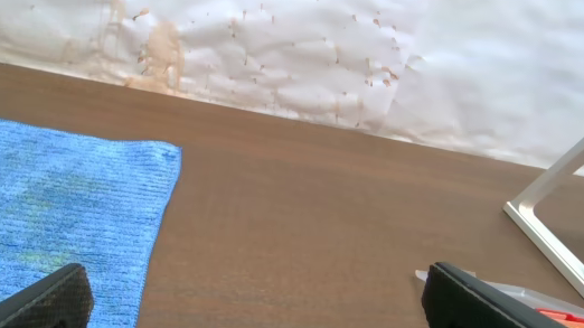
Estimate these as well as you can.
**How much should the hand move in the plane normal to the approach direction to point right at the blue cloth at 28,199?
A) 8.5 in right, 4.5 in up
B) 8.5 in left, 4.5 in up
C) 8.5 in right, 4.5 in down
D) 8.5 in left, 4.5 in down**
D)

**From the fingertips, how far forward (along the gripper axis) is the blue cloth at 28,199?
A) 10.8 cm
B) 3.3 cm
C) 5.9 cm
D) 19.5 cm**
D)

